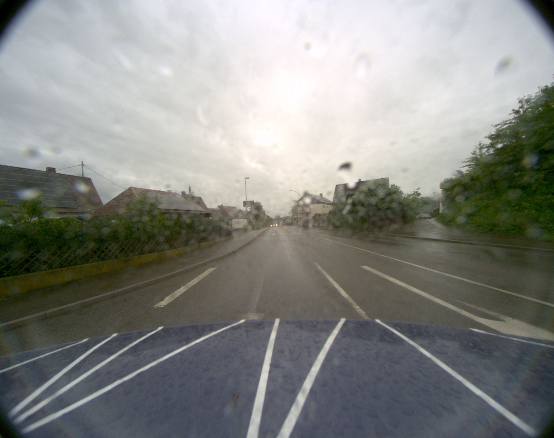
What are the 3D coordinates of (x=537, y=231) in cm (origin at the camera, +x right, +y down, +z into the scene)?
(1277, 49, 956)

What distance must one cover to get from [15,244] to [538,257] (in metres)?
15.9

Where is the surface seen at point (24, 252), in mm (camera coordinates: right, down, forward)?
(-6234, 764, 4774)

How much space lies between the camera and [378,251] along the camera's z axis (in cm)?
943

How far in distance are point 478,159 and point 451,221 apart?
5519 millimetres

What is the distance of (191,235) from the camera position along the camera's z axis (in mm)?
10715

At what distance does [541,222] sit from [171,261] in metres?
17.4

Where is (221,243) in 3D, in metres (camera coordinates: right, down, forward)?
(-4.05, 1.60, 14.05)

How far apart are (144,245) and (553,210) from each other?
1901cm

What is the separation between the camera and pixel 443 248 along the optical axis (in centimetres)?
954

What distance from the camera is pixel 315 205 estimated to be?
6846 cm

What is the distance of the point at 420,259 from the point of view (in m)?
7.53

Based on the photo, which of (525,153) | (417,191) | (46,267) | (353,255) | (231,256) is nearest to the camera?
(46,267)

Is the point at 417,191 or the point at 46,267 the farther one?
the point at 417,191

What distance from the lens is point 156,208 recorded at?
38.2 feet

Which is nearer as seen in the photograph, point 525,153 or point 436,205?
point 525,153

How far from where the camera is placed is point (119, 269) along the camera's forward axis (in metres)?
6.41

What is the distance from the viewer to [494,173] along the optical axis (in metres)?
14.8

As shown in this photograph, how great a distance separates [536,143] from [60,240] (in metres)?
20.7

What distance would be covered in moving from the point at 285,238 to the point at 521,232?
47.9ft

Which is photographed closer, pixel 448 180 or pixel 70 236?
pixel 70 236

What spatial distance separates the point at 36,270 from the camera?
15.8 ft

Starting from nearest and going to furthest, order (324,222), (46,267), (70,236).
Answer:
1. (46,267)
2. (70,236)
3. (324,222)
